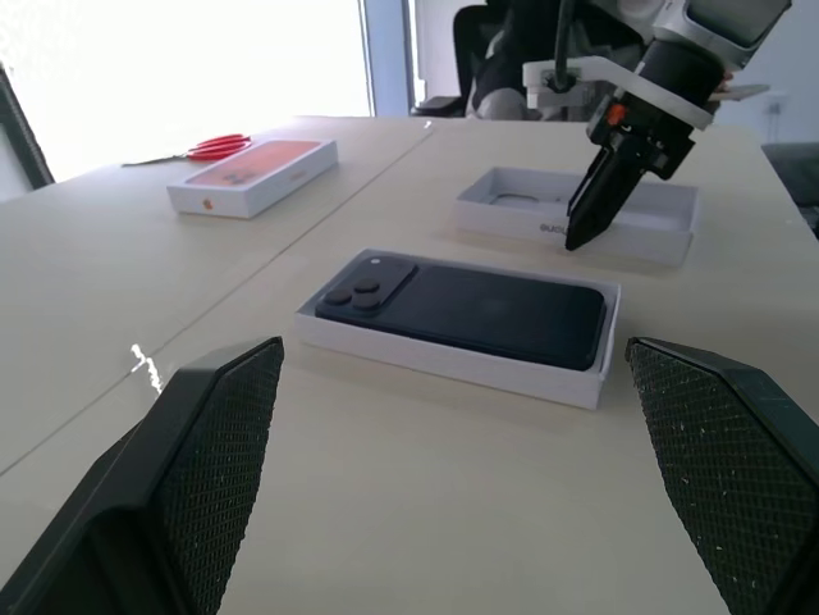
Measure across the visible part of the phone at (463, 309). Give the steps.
True span ~ 15.1 cm
Edge pixels: (333, 287), (600, 332)
Span in the image = sqrt((600 - 333)**2 + (332 - 287)**2) = 271 px
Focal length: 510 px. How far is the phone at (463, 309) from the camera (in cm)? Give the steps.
Distance from the camera = focal length * true span / span in the image = 510 * 15.1 / 271 = 28.4 cm
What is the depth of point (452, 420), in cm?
23.7
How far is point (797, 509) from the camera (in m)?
0.060
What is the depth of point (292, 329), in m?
0.309
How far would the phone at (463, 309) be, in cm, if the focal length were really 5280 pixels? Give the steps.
Distance from the camera = focal length * true span / span in the image = 5280 * 15.1 / 271 = 294.2 cm
